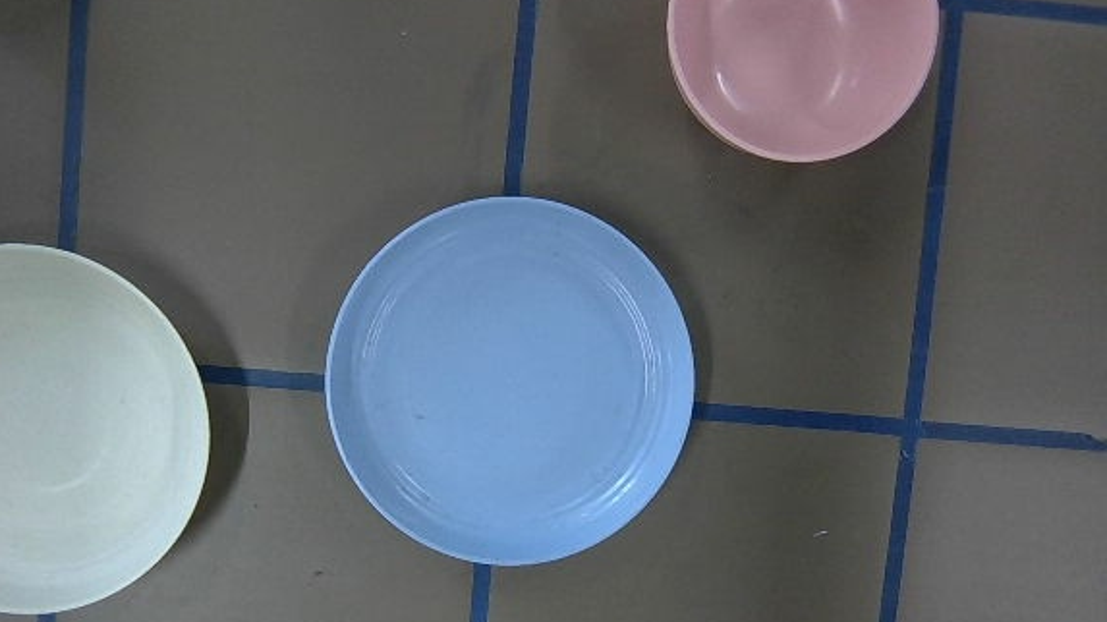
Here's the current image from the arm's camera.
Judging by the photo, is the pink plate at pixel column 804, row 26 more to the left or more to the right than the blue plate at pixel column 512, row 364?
Right
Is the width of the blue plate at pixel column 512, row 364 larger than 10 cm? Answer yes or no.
Yes
